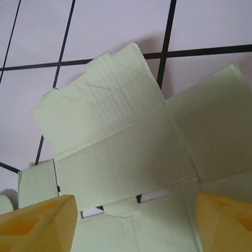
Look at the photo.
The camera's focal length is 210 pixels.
Q1. From the fingertips, how far forward (along the gripper axis) is the card at <120, 142>, in centimetres? Format: JSON
A1. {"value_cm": 4.7}

Q2. In the wrist camera image, what side-to-side and up-down translation aligns the tool tip with the card at <120, 142>, in centimetres? Format: JSON Positive means right and up.
A2. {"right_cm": -0.8, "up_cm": 0.4}

